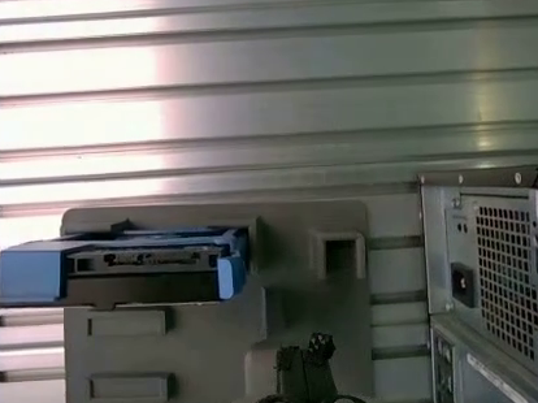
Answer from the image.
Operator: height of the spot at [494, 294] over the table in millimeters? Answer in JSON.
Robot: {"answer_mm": 85}
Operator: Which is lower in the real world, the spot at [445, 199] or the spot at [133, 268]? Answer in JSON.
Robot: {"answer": "spot at [445, 199]"}
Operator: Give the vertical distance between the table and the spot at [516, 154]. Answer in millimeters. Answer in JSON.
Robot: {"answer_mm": 0}
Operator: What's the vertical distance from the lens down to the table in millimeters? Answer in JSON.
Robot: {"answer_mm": 376}
